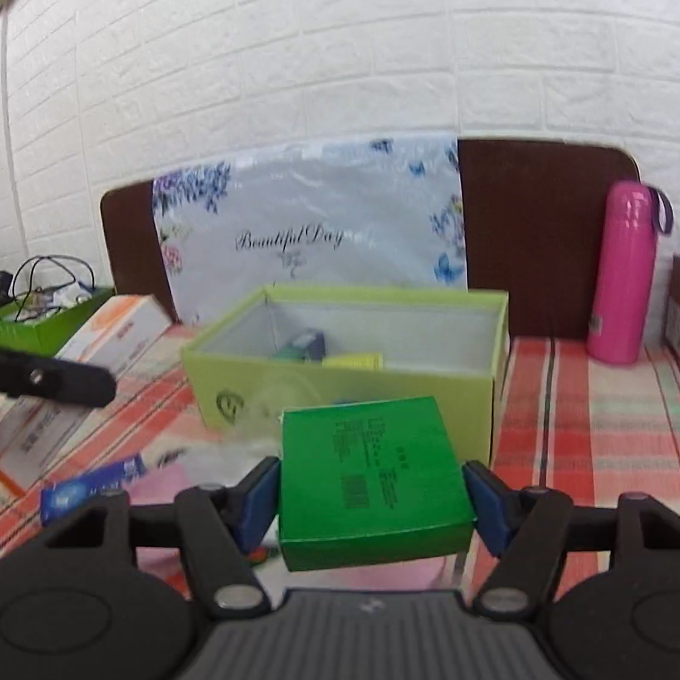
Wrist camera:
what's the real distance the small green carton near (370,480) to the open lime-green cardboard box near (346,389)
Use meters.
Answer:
about 0.223 m
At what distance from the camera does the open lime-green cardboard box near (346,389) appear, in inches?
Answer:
about 13.6 in
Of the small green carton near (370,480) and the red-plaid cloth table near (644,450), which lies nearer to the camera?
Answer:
the small green carton
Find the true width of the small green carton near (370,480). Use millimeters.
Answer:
about 52 mm
